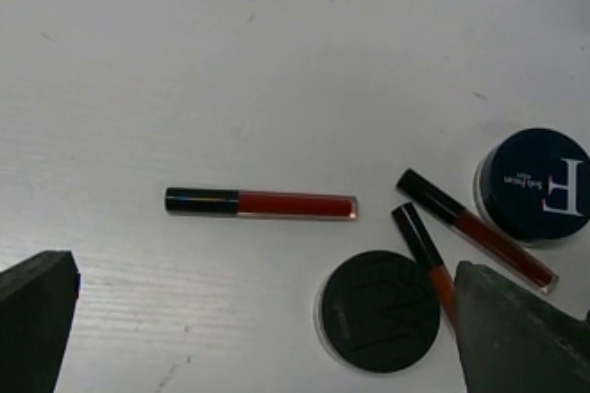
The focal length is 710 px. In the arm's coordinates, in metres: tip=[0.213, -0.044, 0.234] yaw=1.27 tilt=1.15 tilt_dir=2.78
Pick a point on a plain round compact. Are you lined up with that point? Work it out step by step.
Plain round compact: at (378, 313)
Going straight down, the gripper lands at: (219, 340)
Offset right in the picture ~ 0.079 m
Offset up in the picture ~ 0.013 m
Picture right, in the arm's axes = (cos(yaw), sin(yaw)) = (cos(1.27), sin(1.27)) = (0.296, 0.955)
Picture up, in the arm's axes = (-sin(yaw), cos(yaw)) = (-0.955, 0.296)
Move = offset right * picture right + offset up * picture up = 0.079 * (0.296, 0.955) + 0.013 * (-0.955, 0.296) = (0.011, 0.079) m
New position = tip + move = (0.213, -0.044) + (0.011, 0.079) = (0.224, 0.035) m
Distance to move = sqrt(0.011**2 + 0.079**2) = 0.080 m
Lined up (within 0.02 m)? 0.080 >= 0.02, so no
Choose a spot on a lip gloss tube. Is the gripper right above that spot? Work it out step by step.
Lip gloss tube: at (186, 202)
Going straight down, the gripper lands at: (219, 340)
Offset right in the picture ~ -0.020 m
Offset up in the picture ~ 0.071 m
Picture right, in the arm's axes = (cos(yaw), sin(yaw)) = (cos(1.27), sin(1.27)) = (0.296, 0.955)
Picture up, in the arm's axes = (-sin(yaw), cos(yaw)) = (-0.955, 0.296)
Move = offset right * picture right + offset up * picture up = -0.020 * (0.296, 0.955) + 0.071 * (-0.955, 0.296) = (-0.074, 0.002) m
New position = tip + move = (0.213, -0.044) + (-0.074, 0.002) = (0.139, -0.042) m
Distance to move = sqrt((-0.074)**2 + 0.002**2) = 0.074 m
Lined up (within 0.02 m)? 0.074 >= 0.02, so no
